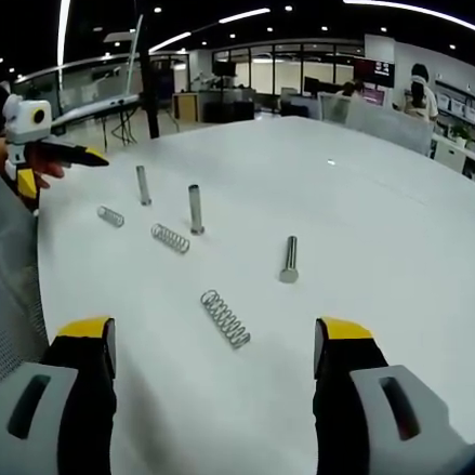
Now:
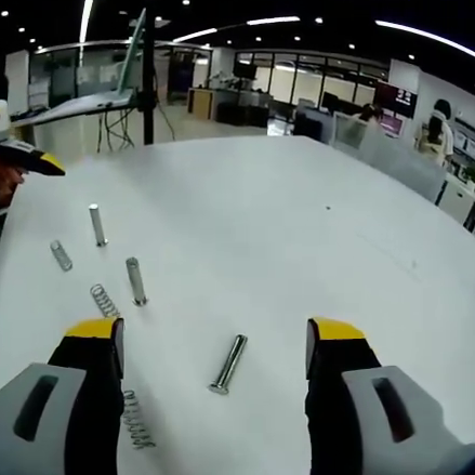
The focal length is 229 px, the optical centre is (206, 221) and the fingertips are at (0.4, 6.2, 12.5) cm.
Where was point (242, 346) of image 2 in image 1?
[295, 246]
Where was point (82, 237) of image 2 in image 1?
[127, 201]
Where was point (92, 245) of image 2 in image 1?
[138, 205]
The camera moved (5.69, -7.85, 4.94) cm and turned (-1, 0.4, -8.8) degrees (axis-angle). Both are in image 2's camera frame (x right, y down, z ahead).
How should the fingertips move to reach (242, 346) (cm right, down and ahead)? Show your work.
In image 1: (295, 246)
Lens distortion: too large to triangulate
Depth ≈ 18.6 cm
Right of the camera ≈ 3.3 cm
Down from the camera ≈ 11.5 cm
Offset = (right, down, depth) - fingertips = (3.3, 11.5, 18.6) - (0.4, 6.2, 12.5) = (2.9, 5.3, 6.1) cm
Is that point where the fingertips would close? no
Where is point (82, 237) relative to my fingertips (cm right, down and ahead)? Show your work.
In image 1: (127, 201)
Lens distortion: large, but it has little effect on this depth
Corrected for the turn = (127, 201) rotated by (1, -0.4, 8.8) degrees = (129, 185)
Shift in y = 185 - 237 = -52 px
Pixels from centre = 185 - 221 = -36 px
Depth = (focal length · move down - pixels from centre · move ahead) / shift = (229 · (-7.85) - (-36) · 4.94) / (-52) = (-1797.65 - (-177.84)) / (-52) = -1619.81 / (-52) = 31.2 cm
Right of the camera ≈ -18.8 cm
Down from the camera ≈ 2.4 cm
Offset = (right, down, depth) - fingertips = (-18.8, 2.4, 31.2) - (0.4, 6.2, 12.5) = (-19.2, -3.8, 18.7) cm
Is that point where the fingertips would close? no
